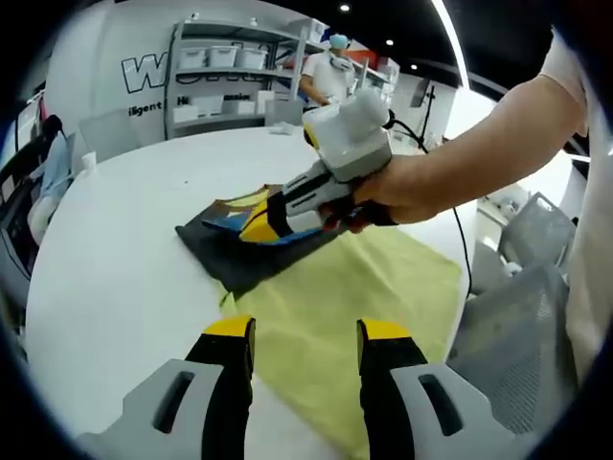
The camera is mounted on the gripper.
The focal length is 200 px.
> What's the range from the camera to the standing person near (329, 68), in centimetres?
117.7 centimetres
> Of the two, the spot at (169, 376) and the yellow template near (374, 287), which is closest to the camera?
The spot at (169, 376)
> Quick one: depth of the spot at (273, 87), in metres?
2.463 metres
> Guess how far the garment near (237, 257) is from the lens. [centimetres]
25.1 centimetres
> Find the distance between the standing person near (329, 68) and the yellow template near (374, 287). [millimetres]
1588 millimetres
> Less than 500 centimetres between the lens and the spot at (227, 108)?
Yes
